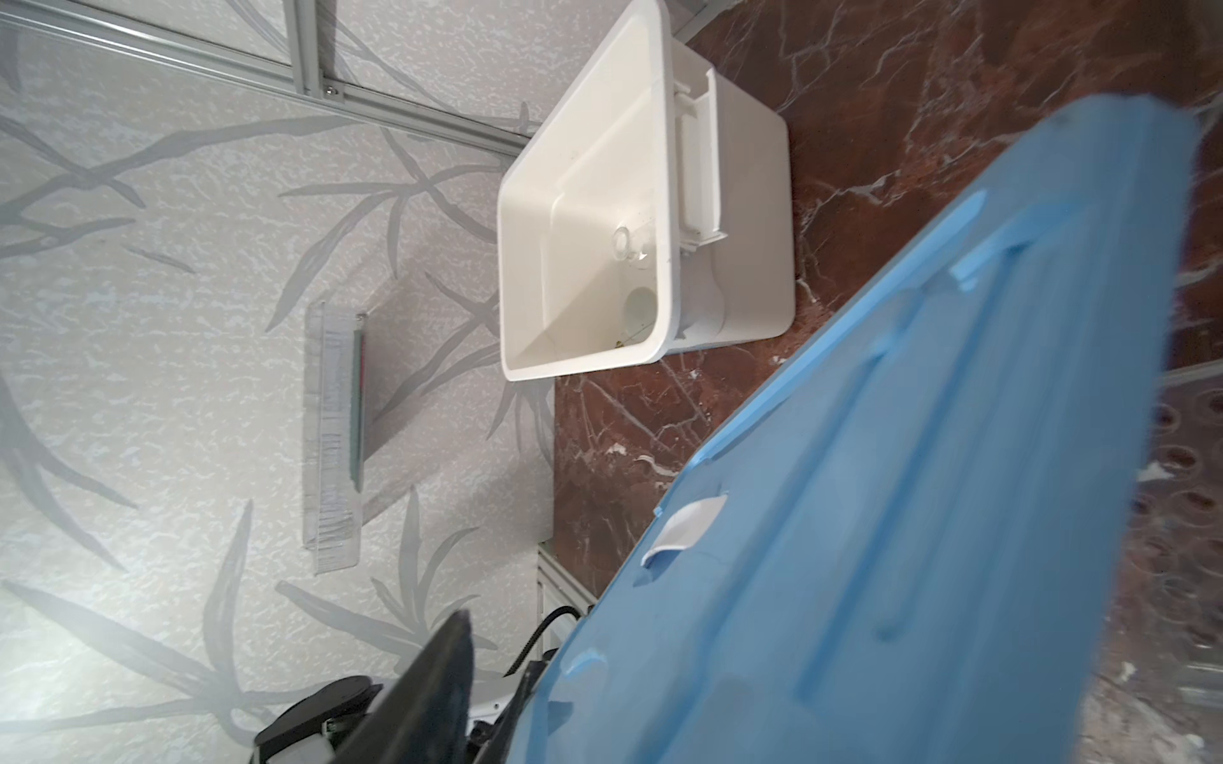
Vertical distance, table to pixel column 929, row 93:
0.0 inches
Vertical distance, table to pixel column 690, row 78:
5.9 inches
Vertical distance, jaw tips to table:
12.1 inches
